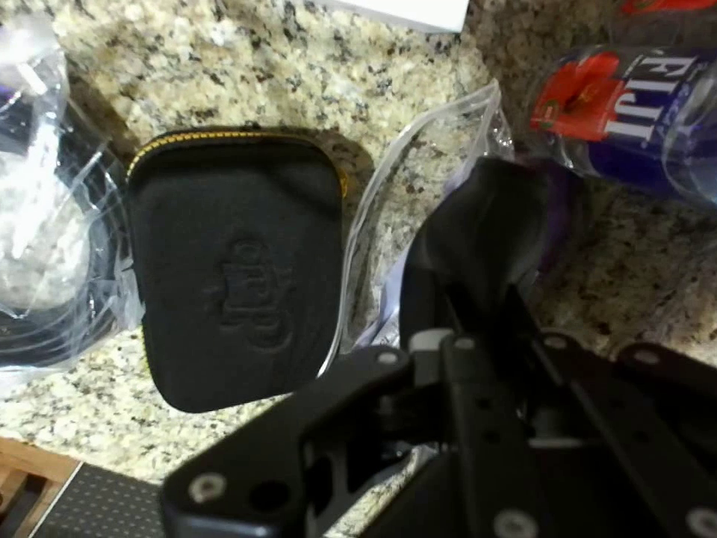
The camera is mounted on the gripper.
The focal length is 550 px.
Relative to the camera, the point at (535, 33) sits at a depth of 31 cm.
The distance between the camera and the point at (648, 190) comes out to 26 cm.
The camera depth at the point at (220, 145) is 25 cm.
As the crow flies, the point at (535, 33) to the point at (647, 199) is 13 cm.
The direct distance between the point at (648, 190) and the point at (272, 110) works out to 19 cm.
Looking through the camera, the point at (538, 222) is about 17 cm away.
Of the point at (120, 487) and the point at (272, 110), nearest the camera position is the point at (272, 110).
